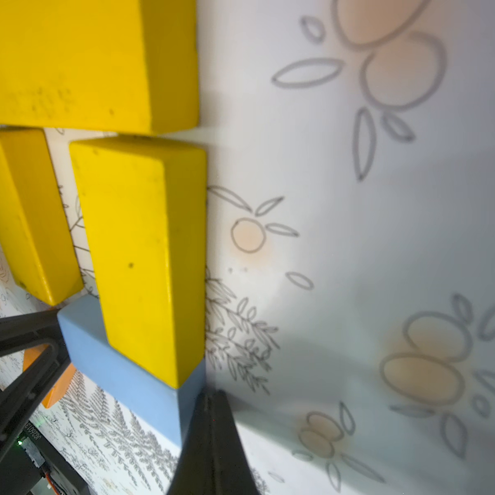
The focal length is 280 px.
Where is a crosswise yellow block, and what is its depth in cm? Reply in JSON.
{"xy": [141, 177], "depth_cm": 5.4}
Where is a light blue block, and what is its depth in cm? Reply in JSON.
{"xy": [163, 406], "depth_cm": 8.5}
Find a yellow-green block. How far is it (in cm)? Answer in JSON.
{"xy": [6, 153], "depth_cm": 8.4}
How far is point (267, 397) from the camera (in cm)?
8.0
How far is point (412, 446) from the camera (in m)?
0.060
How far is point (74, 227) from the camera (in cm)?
10.4
